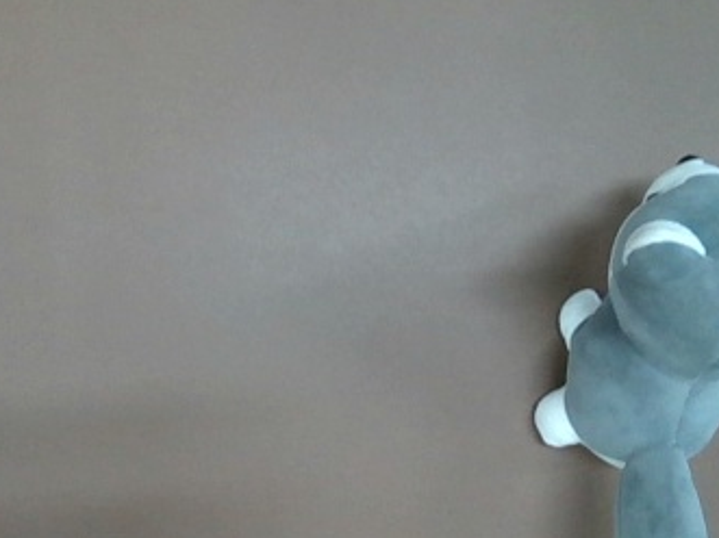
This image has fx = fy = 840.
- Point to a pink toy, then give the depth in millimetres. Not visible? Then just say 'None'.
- None
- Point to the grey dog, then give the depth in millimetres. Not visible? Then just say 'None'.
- 694,352, 499 millimetres
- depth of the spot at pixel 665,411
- 532 millimetres.
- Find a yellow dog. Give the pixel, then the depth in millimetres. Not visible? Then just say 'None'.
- None
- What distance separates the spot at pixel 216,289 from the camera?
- 586 millimetres.
